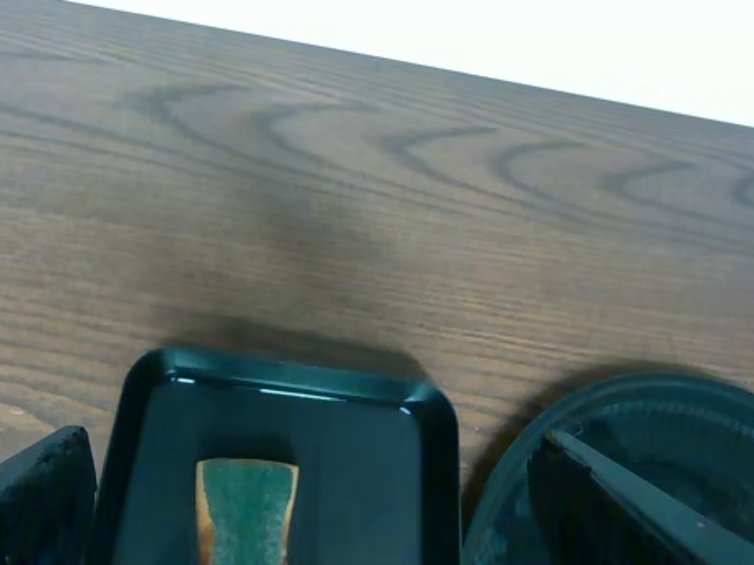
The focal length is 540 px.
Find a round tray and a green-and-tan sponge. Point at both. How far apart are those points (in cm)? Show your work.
Round tray: pixel (708, 424), depth ≈ 37.2 cm
Green-and-tan sponge: pixel (247, 504), depth ≈ 27.8 cm
Gap across the image ≈ 31.0 cm
Depth gap = 37.2 - 27.8 = 9.4 cm
Distance = √(gap across the image² + depth gap²) = √(31.0² + 9.4²) = 32.4 cm
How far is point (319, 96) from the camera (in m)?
0.454
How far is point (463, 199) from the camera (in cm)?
43.2
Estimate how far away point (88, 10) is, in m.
0.453
